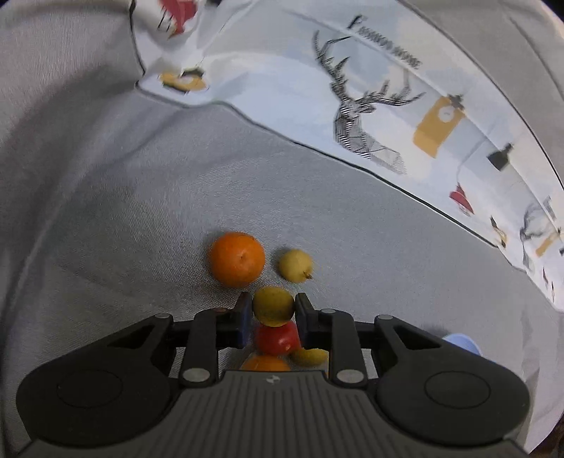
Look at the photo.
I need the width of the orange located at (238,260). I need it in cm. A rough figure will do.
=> 4
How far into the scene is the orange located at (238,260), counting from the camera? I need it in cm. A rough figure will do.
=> 18
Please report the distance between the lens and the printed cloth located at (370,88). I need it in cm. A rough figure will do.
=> 34
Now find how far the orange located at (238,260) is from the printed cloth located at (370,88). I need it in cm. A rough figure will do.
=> 34
